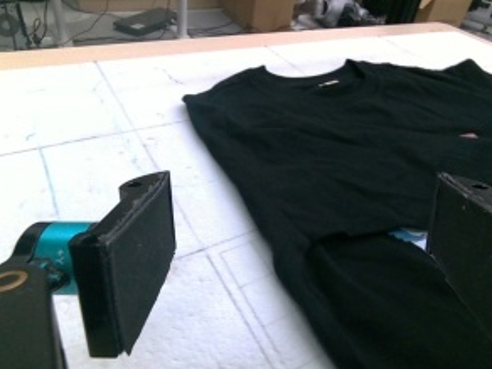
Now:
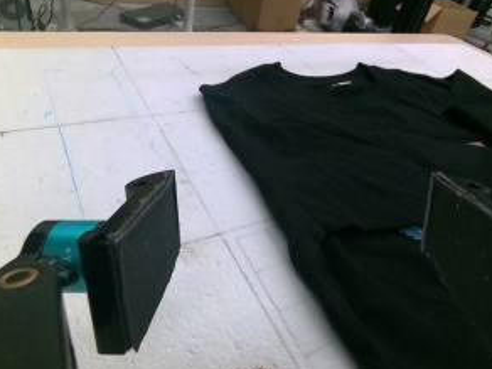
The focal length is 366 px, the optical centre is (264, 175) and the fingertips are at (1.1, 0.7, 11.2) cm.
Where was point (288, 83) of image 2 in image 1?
[274, 86]
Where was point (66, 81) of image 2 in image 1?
[48, 101]
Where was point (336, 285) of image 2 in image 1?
[321, 296]
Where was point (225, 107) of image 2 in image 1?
[209, 117]
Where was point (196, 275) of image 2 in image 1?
[178, 294]
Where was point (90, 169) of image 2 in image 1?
[71, 190]
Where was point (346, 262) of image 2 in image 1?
[331, 271]
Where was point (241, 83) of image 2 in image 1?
[225, 90]
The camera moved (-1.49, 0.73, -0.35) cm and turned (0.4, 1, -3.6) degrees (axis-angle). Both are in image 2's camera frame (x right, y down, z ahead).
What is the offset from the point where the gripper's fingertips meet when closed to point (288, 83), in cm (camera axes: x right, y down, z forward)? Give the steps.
In image 1: (274, 86)
Lens distortion: small
Without the rotation = (274, 86) rotated by (-0.4, -1, 3.6) degrees = (273, 89)
Parallax in x = 273 - 288 = -15 px
Pixels from centre = 273 - 264 = 9 px
Depth = (focal length × move right - pixels from centre × move ahead) / parallax = (366 × (-1.49) - 9 × (-0.35)) / (-15) = (-545.34 - (-3.15)) / (-15) = -542.19 / (-15) = 36.1 cm
Right of the camera = (x - centre x) × depth / focal length = (288 - 264) × 36.1 / 366 = 2.4 cm
Down from the camera = (y - centre y) × depth / focal length = (83 - 175) × 36.1 / 366 = -9.1 cm
From the fingertips = (right, down, depth) - fingertips = (2.4, -9.1, 36.1) - (1.1, 0.7, 11.2) = (1.3, -9.8, 24.9) cm
If I closed now, would that point be between the fingertips? no
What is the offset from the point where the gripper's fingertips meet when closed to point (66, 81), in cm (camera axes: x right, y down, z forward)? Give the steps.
In image 1: (48, 101)
Lens distortion: small
Without the rotation = (48, 101) rotated by (-0.4, -1, 3.6) degrees = (45, 89)
Parallax in x = 45 - 66 = -21 px
Pixels from centre = 45 - 264 = -219 px
Depth = (focal length × move right - pixels from centre × move ahead) / parallax = (366 × (-1.49) - (-219) × (-0.35)) / (-21) = (-545.34 - 76.65) / (-21) = -621.99 / (-21) = 29.6 cm
Right of the camera ≈ -16.2 cm
Down from the camera ≈ -7.7 cm
From the fingertips = (right, down, depth) - fingertips = (-16.2, -7.7, 29.6) - (1.1, 0.7, 11.2) = (-17.3, -8.4, 18.4) cm
If I closed now, would that point be between the fingertips? no
